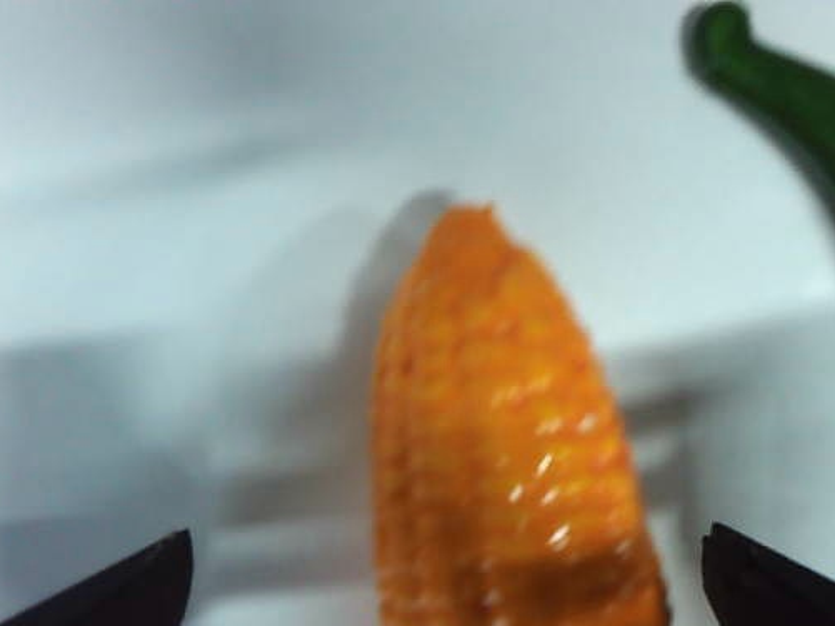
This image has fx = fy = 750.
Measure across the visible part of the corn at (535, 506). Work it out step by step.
Actual size ~ 4.3 cm
Edge pixels: (373, 525), (640, 495)
Size in pixels = sqrt((640 - 373)**2 + (525 - 495)**2) = 269 px
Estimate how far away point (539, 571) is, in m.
0.108
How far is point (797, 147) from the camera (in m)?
0.145
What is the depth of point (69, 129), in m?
0.140
